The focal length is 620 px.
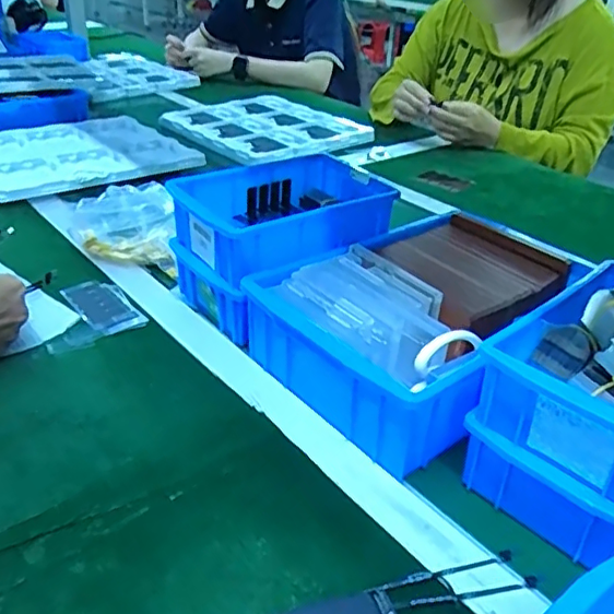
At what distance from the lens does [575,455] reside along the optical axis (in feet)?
1.220

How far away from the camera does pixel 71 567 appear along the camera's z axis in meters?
0.374

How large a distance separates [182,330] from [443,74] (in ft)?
3.479

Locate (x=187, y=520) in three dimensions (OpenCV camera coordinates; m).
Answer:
(-0.078, 0.140, 0.407)

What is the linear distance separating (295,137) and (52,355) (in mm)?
716

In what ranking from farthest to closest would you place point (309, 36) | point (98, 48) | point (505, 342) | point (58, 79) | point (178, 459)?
point (98, 48) → point (309, 36) → point (58, 79) → point (178, 459) → point (505, 342)

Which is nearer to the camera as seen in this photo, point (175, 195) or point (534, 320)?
point (534, 320)

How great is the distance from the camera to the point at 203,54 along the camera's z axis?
1627 millimetres

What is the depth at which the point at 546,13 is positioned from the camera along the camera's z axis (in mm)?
1250

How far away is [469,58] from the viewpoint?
1371mm

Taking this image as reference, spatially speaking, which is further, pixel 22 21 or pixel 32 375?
pixel 22 21

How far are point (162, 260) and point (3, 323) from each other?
8.18 inches

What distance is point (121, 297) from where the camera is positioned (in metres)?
0.653

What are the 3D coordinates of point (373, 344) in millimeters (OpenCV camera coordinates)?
(53, 30, 500)

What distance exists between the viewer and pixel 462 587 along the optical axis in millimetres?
374

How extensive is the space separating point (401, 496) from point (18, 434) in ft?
0.952

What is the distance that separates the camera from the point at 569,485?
37.9 cm

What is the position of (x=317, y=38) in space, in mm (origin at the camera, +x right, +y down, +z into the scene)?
(29, -759, 1757)

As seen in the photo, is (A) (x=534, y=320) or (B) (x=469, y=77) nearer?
(A) (x=534, y=320)

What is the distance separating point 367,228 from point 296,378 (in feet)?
0.582

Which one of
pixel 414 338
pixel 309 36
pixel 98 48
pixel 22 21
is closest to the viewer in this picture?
pixel 414 338

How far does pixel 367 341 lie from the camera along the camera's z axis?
0.497 meters

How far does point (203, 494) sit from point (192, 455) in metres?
0.037
